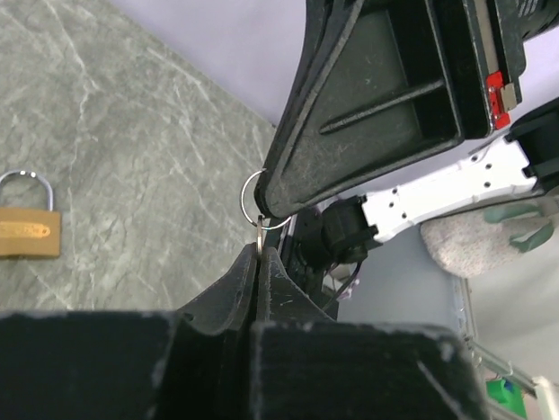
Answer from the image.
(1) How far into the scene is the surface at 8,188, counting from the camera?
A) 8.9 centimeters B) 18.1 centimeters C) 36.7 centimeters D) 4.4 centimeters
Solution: C
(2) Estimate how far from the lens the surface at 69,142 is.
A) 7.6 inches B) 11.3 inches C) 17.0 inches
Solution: C
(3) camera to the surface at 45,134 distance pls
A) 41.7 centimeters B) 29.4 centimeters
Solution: A
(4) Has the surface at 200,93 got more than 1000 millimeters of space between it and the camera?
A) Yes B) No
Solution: B
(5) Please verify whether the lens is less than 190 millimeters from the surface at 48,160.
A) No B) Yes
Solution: A
